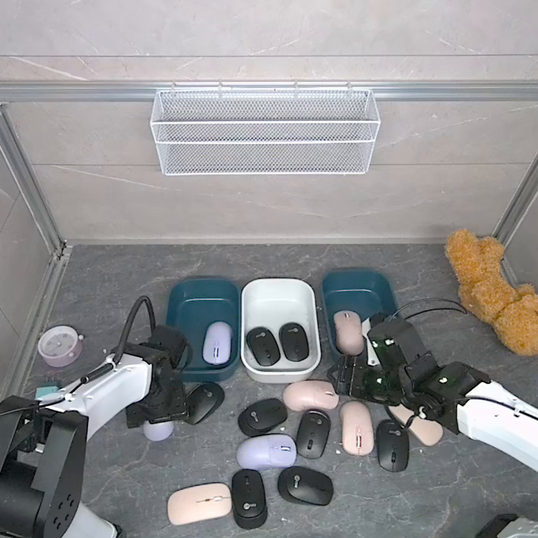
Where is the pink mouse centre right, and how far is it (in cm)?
(357, 427), 87.6 cm
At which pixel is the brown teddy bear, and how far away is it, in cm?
(523, 320), 96.3 cm
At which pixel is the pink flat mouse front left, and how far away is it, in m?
(194, 503), 0.811 m
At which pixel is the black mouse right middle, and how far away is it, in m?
(391, 435), 0.873 m
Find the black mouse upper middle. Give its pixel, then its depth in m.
(258, 417), 0.895 m
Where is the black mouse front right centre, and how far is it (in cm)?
(296, 484), 81.7 cm
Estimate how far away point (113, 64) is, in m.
0.904
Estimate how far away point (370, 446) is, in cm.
87.1
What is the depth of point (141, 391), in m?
0.643
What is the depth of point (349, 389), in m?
0.740
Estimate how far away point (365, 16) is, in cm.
84.0
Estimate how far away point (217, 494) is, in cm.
81.1
